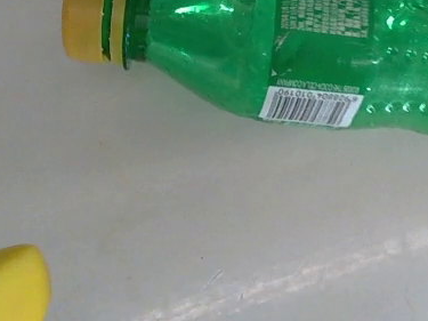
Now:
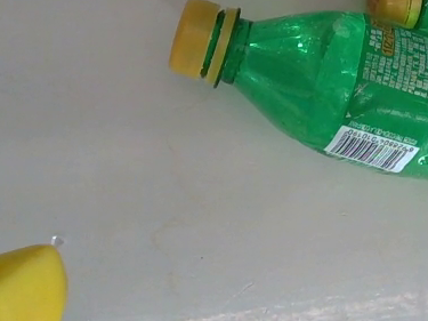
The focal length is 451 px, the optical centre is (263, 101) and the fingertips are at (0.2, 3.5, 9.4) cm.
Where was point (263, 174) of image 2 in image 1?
[209, 154]
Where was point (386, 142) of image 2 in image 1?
[324, 95]
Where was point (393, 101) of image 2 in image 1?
[322, 47]
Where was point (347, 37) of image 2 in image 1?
out of view
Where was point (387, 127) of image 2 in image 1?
[321, 78]
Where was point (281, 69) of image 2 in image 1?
[191, 34]
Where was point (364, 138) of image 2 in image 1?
[299, 96]
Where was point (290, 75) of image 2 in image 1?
[203, 39]
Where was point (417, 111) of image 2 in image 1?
[351, 54]
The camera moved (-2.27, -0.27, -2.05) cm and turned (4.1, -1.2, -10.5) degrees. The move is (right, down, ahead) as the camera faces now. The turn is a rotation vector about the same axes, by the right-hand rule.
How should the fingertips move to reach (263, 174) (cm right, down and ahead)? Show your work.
Same point in image 1: (209, 154)
Lens distortion: small
Corrected for the turn = (209, 154) rotated by (-4.1, 1.2, 10.5) degrees = (206, 177)
Disparity in x = 206 − 263 = -57 px
Pixels from centre = 206 − 263 = -57 px
Depth = (focal length × move right − pixels from centre × move ahead) ÷ disparity = (451 × (-2.27) − (-57) × (-2.05)) ÷ (-57) = (-1023.77 − 116.85) ÷ (-57) = -1140.62 ÷ (-57) = 20.0 cm
Right of the camera = (x − centre x) × depth ÷ focal length = (263 − 263) × 20.0 ÷ 451 = 0.0 cm
Down from the camera = (y − centre y) × depth ÷ focal length = (174 − 101) × 20.0 ÷ 451 = 3.2 cm
From the fingertips = (right, down, depth) − fingertips = (0.0, 3.2, 20.0) − (0.2, 3.5, 9.4) = (-0.2, -0.3, 10.6) cm
Between the fingers? no
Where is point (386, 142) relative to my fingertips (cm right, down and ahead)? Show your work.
Same point in image 1: (324, 95)
Lens distortion: small
Corrected for the turn = (324, 95) rotated by (-4.1, 1.2, 10.5) degrees = (331, 139)
Disparity in x = 331 − 386 = -55 px
Pixels from centre = 331 − 263 = 68 px
Depth = (focal length × move right − pixels from centre × move ahead) ÷ disparity = (451 × (-2.27) − 68 × (-2.05)) ÷ (-55) = (-1023.77 − (-139.4)) ÷ (-55) = -884.37 ÷ (-55) = 16.1 cm
Right of the camera = (x − centre x) × depth ÷ focal length = (386 − 263) × 16.1 ÷ 451 = 4.4 cm
Down from the camera = (y − centre y) × depth ÷ focal length = (142 − 101) × 16.1 ÷ 451 = 1.5 cm
From the fingertips = (right, down, depth) − fingertips = (4.4, 1.5, 16.1) − (0.2, 3.5, 9.4) = (4.2, -2.0, 6.7) cm
Between the fingers? no
